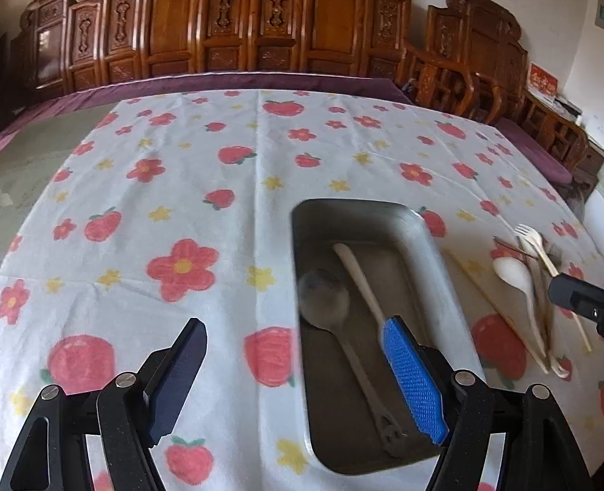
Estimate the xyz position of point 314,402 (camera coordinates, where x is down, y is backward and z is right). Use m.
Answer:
(0.112, -0.185, 0.009)

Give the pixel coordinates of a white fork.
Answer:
[532,242]

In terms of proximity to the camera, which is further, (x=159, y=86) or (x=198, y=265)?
(x=159, y=86)

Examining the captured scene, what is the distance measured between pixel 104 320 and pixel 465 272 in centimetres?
36.3

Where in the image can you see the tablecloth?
(184, 218)

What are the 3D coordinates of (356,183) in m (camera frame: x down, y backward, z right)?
(-0.081, -0.363, 0.070)

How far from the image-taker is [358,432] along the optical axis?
17.1 cm

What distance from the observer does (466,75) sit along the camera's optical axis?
661 millimetres

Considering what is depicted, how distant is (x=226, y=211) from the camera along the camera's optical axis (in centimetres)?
30.3

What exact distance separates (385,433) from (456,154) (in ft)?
1.613

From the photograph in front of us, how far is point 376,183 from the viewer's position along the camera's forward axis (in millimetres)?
368

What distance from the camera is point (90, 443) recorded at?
131 mm

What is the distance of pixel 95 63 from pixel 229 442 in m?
1.526

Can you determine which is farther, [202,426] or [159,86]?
[159,86]

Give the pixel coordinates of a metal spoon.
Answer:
(324, 298)

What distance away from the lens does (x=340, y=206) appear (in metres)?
0.253

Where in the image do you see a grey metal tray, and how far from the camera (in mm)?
[413, 228], 257 mm

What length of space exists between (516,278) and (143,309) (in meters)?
0.380

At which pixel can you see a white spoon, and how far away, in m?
(359,275), 0.253 m

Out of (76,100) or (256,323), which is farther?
(76,100)

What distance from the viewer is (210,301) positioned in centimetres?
23.0

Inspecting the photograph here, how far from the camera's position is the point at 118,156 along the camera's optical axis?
1.187ft
